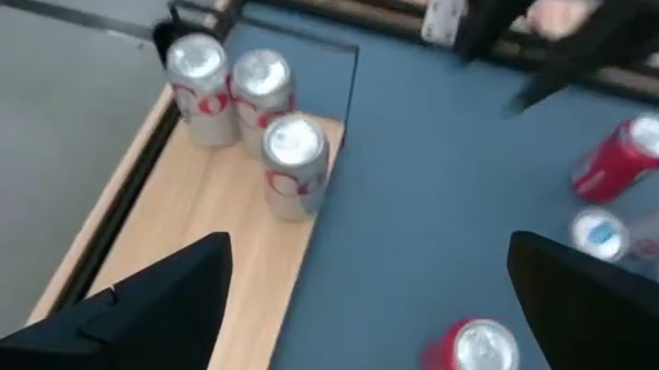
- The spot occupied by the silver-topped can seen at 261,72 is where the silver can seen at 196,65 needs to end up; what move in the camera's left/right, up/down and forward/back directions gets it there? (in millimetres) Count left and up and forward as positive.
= [-65, -6, +5]
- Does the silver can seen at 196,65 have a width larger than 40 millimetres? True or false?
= true
